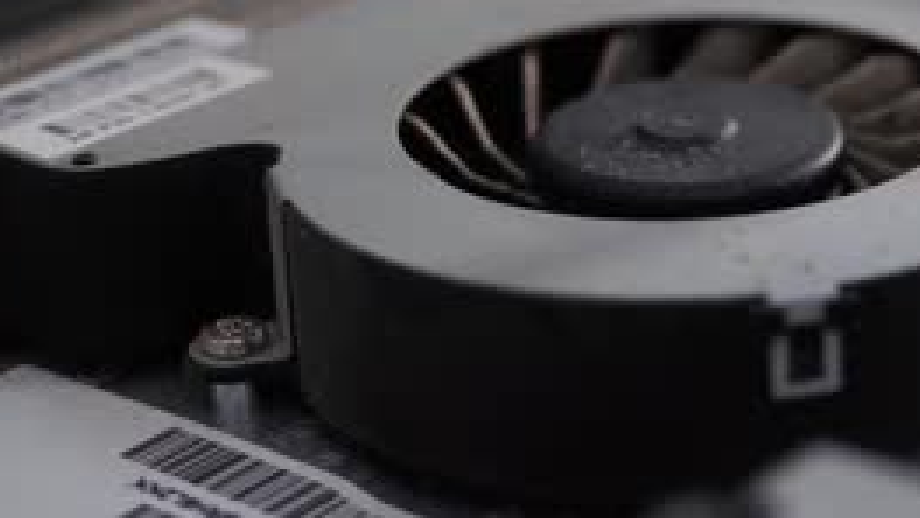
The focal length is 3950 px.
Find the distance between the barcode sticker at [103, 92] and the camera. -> Maybe 32.8 centimeters.
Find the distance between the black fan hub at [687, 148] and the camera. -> Maybe 31.0 centimeters.
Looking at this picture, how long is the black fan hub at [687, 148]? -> Around 2.4 centimeters long.
